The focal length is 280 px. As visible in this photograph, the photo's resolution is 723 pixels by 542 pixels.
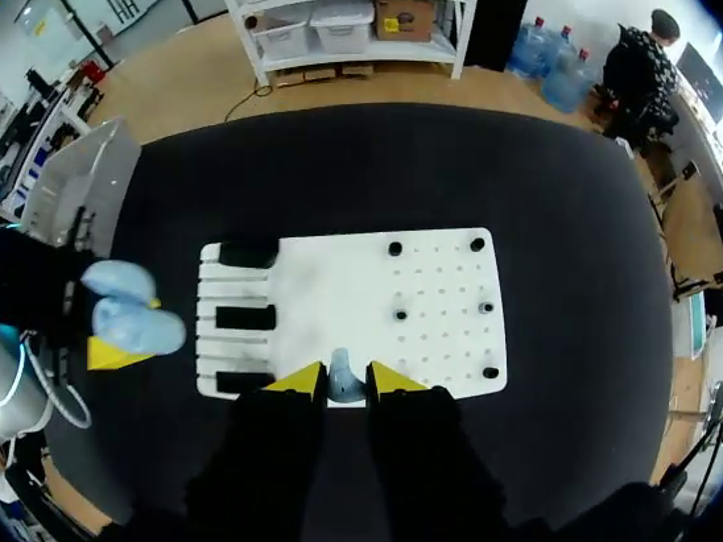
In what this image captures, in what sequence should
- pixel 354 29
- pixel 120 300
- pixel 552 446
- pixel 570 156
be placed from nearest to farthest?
pixel 120 300, pixel 552 446, pixel 570 156, pixel 354 29

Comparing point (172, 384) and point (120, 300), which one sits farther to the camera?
point (172, 384)

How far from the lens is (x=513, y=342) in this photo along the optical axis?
0.767ft

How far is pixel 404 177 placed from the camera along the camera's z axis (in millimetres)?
281

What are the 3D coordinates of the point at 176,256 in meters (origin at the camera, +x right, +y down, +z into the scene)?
(-0.213, -0.016, 0.271)

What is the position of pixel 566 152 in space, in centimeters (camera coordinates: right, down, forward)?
(28.7, -16.3, 28.4)

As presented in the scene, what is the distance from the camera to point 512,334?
0.773ft

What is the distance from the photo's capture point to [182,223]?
0.281 meters

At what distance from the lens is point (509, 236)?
0.260 m

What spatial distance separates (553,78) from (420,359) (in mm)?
1889

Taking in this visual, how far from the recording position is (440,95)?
1.251m

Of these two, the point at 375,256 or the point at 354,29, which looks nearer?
the point at 375,256

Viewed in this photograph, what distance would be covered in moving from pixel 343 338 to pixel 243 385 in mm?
98

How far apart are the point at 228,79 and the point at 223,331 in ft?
6.324

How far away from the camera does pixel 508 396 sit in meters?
0.221

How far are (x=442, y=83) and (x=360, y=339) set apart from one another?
1597 millimetres

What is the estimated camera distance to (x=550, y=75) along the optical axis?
43.48 inches
